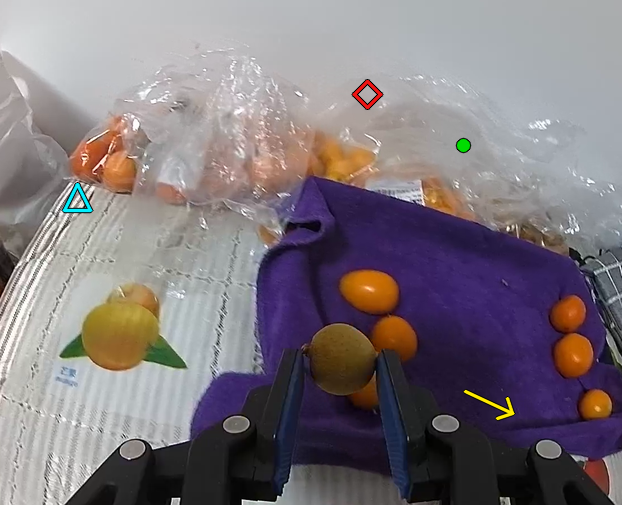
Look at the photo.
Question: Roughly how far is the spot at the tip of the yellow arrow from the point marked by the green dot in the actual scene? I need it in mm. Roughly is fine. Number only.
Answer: 261

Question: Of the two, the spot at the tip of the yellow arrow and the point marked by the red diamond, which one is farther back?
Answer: point marked by the red diamond

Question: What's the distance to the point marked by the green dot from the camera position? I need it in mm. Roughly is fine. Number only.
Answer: 323

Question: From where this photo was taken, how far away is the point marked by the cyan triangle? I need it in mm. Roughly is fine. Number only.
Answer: 262

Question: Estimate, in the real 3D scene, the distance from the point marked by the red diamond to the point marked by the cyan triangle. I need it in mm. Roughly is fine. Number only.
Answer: 293

